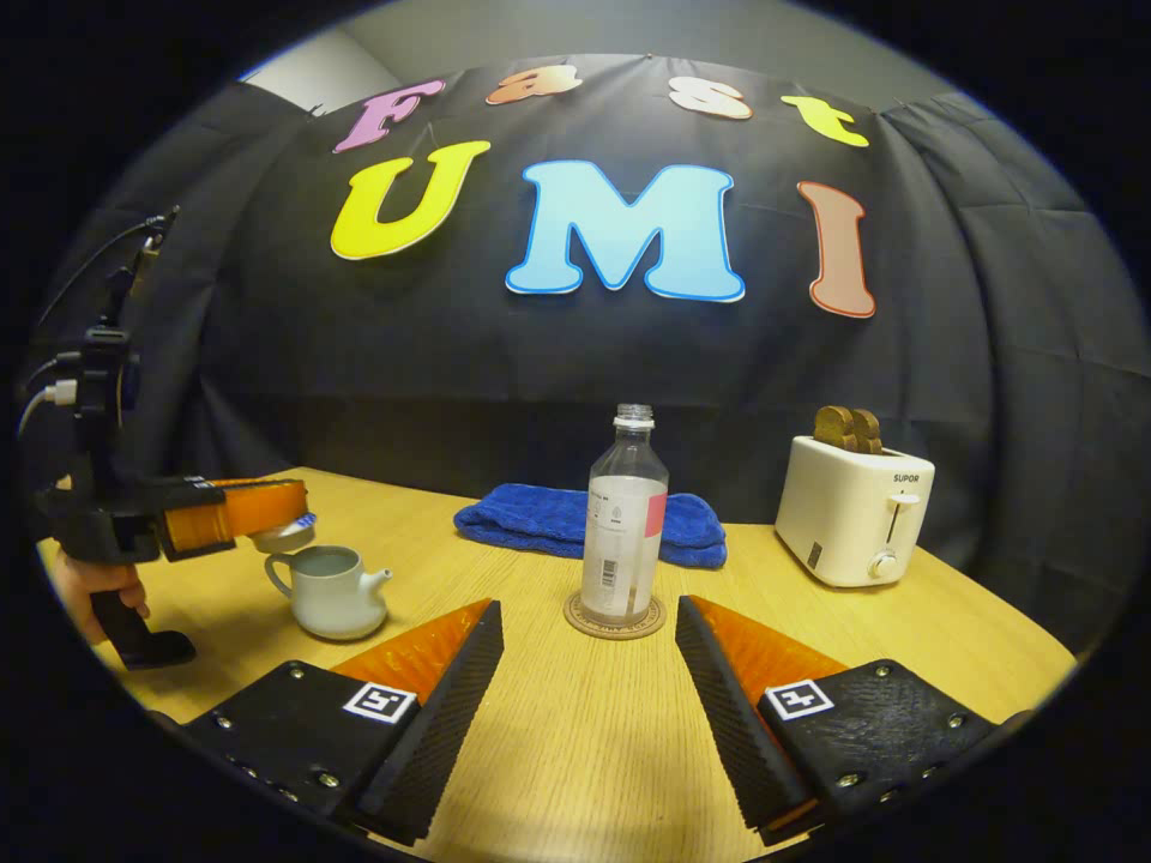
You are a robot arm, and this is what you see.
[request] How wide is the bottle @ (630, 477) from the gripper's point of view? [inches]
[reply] 2.1 inches
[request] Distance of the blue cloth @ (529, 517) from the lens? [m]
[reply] 0.430 metres
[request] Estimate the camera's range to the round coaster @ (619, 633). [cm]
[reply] 25.8 centimetres
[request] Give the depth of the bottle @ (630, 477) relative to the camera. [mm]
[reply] 249 millimetres
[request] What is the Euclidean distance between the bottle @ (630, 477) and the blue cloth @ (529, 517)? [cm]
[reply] 21.8 centimetres
